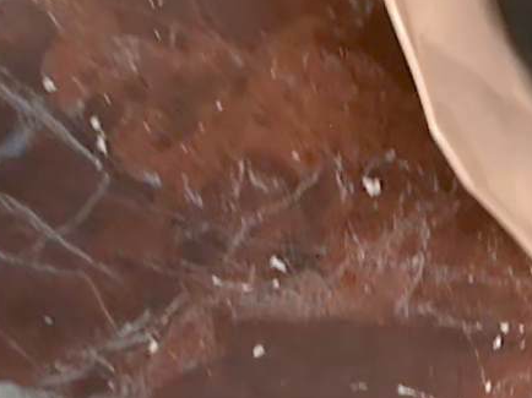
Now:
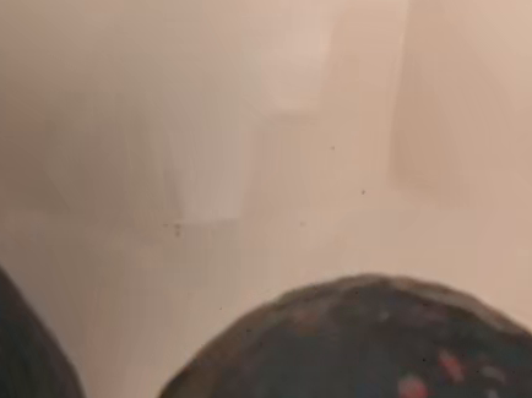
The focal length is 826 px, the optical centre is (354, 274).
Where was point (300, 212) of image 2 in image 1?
out of view
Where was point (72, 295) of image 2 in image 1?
out of view
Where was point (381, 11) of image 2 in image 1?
out of view
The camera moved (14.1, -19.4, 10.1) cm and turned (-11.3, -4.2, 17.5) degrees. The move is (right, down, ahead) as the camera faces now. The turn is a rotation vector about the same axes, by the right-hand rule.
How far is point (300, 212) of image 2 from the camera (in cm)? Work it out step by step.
Match in image 1: out of view, so can't triangulate
Estimated depth ≈ 19.5 cm
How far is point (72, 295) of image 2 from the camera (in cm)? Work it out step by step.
Match in image 1: out of view, so can't triangulate
Estimated depth ≈ 18.6 cm
